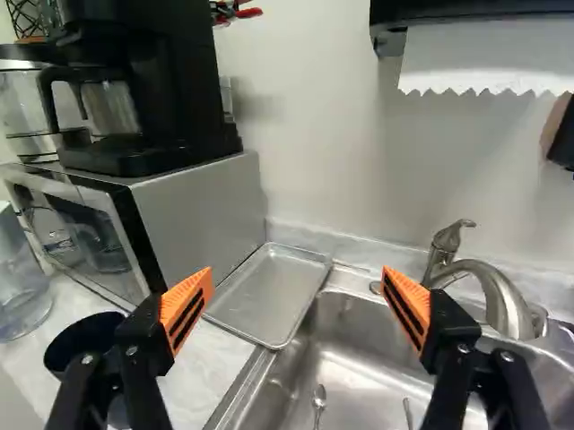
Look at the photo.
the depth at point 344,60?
46.5 centimetres
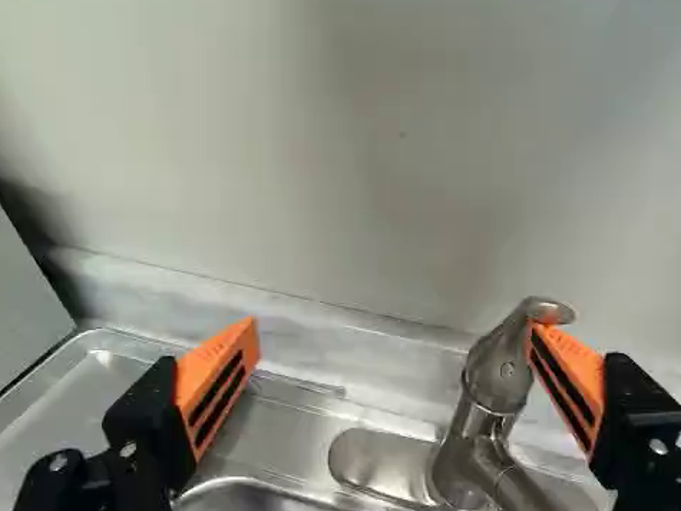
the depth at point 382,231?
31.9 centimetres
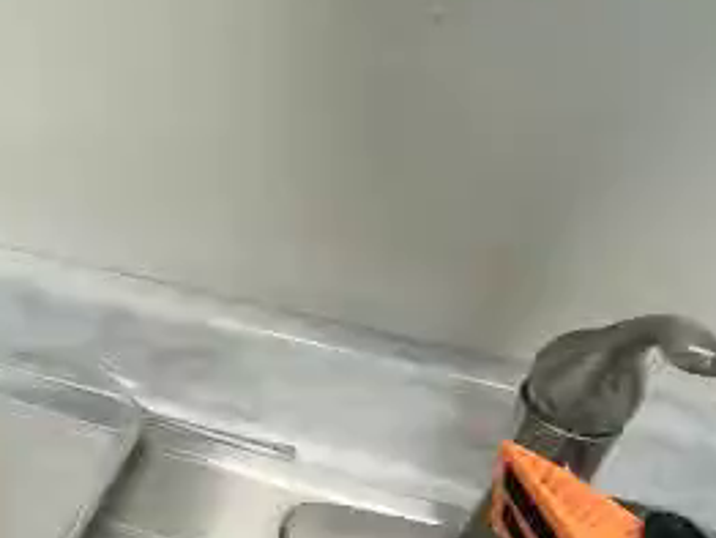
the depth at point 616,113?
36.5 centimetres
